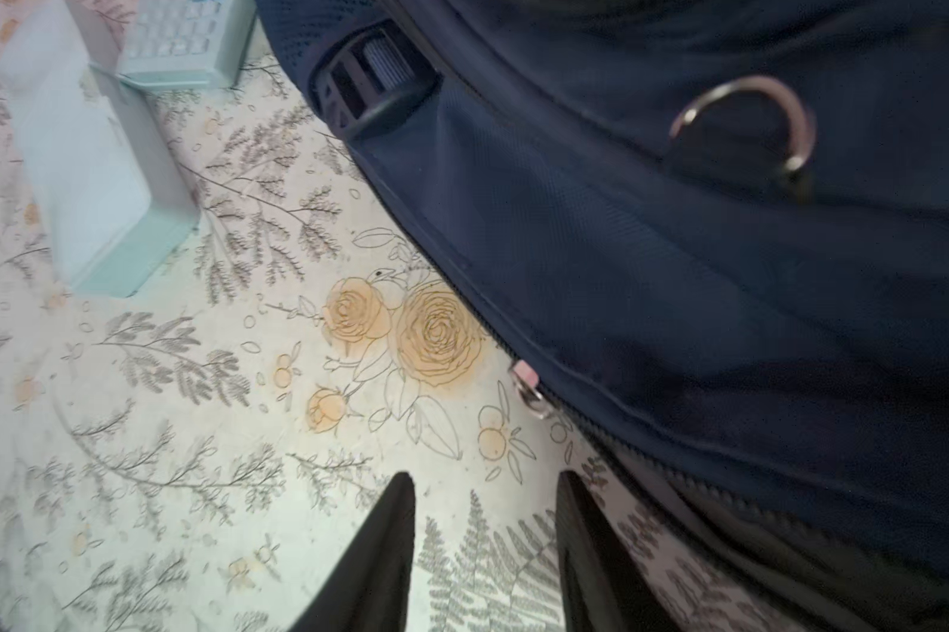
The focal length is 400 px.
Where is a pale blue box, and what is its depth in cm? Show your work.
Position in the image: (98, 166)
Opposite edges: (23, 168), (159, 123)
Span in the image = √((159 - 23)² + (168 - 123)²) = 143 px
Actual span ≈ 7.6 cm
Depth = focal length × actual span / span in the image = 400 × 7.6 / 143 = 21.3 cm
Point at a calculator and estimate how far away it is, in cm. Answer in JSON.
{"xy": [185, 35], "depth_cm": 21.8}
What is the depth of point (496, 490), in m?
0.14
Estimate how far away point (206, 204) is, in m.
0.21
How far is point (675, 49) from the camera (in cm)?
7.7
